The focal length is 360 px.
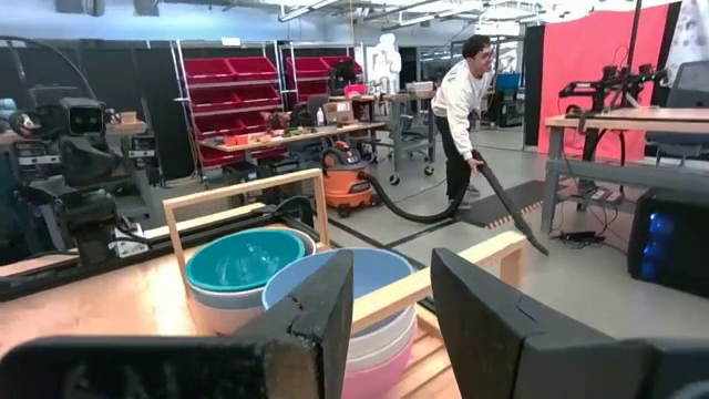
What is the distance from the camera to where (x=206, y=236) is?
0.760m

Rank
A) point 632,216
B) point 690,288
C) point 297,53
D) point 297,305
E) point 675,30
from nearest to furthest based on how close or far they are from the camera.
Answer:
point 297,305 < point 690,288 < point 632,216 < point 675,30 < point 297,53

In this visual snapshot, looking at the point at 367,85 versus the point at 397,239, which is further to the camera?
the point at 367,85

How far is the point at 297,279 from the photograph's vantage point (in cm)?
39.2

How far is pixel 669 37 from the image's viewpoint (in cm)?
363.5

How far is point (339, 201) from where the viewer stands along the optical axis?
319.7 cm

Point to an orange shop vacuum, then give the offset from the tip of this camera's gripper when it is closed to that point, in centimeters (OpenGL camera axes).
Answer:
(349, 177), offset (-7.2, 23.5, -307.5)

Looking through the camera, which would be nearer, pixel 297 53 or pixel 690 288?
pixel 690 288

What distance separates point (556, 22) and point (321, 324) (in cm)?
530.4

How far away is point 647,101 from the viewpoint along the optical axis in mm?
3183

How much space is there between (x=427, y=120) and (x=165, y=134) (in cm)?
310.8

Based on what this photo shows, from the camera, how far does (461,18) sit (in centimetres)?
522.7

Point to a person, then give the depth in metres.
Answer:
(465, 94), 2.614 metres

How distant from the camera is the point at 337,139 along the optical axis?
3.662 metres

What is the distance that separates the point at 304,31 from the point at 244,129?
2.161 metres

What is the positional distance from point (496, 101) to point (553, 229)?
3.764 meters

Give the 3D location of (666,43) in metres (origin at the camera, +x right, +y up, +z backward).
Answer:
(3.203, 1.638, -3.663)

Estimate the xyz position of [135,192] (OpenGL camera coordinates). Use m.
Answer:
(-2.033, 0.092, -3.270)

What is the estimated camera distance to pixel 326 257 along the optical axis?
0.415 m
